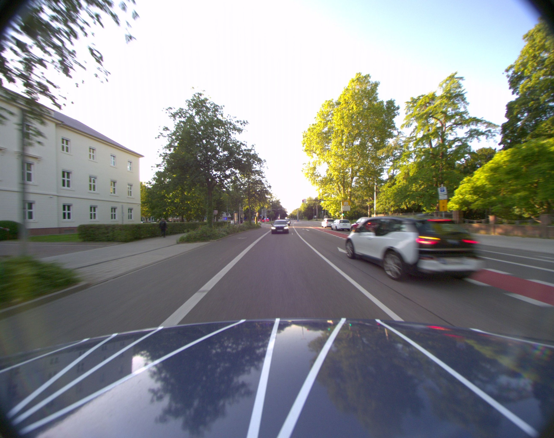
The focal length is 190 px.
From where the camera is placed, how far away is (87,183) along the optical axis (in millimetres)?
26026

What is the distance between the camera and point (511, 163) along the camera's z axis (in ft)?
41.1

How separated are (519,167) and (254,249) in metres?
17.3

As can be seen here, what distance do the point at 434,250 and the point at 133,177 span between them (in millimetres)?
41551

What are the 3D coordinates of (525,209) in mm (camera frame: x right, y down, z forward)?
(18304, -833, 14402)

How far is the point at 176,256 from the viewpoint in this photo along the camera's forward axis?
31.5 ft

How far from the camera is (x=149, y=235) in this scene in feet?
56.8

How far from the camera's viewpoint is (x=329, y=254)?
8.73 metres

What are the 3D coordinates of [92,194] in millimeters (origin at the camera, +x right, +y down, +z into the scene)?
(-25414, -3595, 26663)

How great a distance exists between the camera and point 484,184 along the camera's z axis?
14245 mm

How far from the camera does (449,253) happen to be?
3412 millimetres

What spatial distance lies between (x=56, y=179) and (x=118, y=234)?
1713 centimetres

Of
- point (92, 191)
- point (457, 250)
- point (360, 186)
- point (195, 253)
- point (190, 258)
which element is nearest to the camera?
point (457, 250)

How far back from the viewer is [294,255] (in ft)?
29.2

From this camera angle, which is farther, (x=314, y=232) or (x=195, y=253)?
(x=314, y=232)

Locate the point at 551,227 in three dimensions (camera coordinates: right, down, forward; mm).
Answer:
(16329, 361, 11615)

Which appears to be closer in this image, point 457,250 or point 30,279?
point 457,250

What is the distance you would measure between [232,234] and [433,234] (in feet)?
62.2

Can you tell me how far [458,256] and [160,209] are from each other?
30.2 meters

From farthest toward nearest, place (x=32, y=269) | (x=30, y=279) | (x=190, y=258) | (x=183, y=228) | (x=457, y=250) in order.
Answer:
(x=183, y=228) > (x=190, y=258) > (x=32, y=269) > (x=30, y=279) > (x=457, y=250)

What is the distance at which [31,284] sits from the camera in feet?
13.9

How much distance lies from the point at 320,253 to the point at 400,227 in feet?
15.2

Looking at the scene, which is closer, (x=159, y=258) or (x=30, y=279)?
(x=30, y=279)
